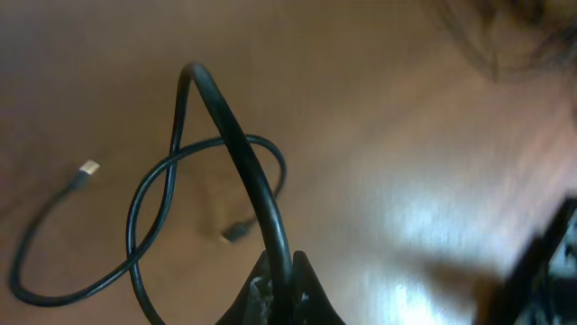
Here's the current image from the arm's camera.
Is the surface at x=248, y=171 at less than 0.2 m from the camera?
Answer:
Yes
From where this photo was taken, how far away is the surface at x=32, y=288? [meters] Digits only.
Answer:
0.237
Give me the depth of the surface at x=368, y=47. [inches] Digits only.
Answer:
17.1
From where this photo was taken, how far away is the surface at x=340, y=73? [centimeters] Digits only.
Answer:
40.3
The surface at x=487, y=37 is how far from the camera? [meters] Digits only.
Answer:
0.535
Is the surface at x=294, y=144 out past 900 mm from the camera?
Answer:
No
